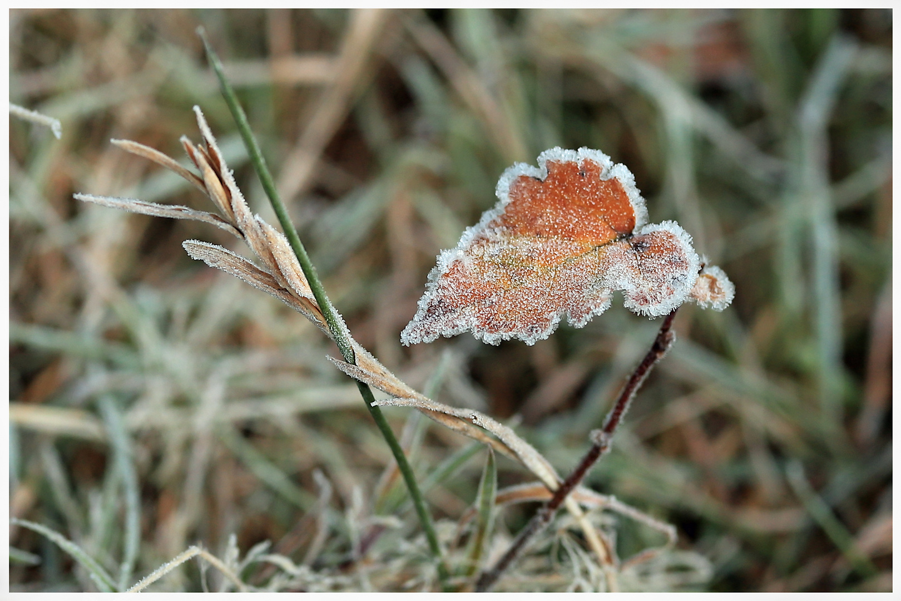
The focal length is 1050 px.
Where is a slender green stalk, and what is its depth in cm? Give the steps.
Pixel: (323, 302)
Opposite edges: (197, 31), (445, 586)
Span in pixels = sqrt((445 - 197)**2 + (586 - 31)**2) = 608 px
Real span ~ 7.0 cm
Distance = focal length * real span / span in pixels = 1050 * 7.0 / 608 = 12.1 cm
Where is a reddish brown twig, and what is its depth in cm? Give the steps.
Pixel: (589, 458)
Opposite edges: (484, 590), (676, 309)
Span in pixels = sqrt((676 - 484)**2 + (590 - 309)**2) = 340 px
Real span ~ 4.3 cm
Distance = focal length * real span / span in pixels = 1050 * 4.3 / 340 = 13.3 cm
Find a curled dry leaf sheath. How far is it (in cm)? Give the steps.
Pixel: (296, 287)
Opposite edges: (115, 143), (577, 511)
Span in pixels = sqrt((577 - 115)**2 + (511 - 143)**2) = 591 px
Real span ~ 6.9 cm
Distance = focal length * real span / span in pixels = 1050 * 6.9 / 591 = 12.3 cm
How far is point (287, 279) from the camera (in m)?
0.12
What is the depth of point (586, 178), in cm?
11.6
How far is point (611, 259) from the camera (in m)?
0.12
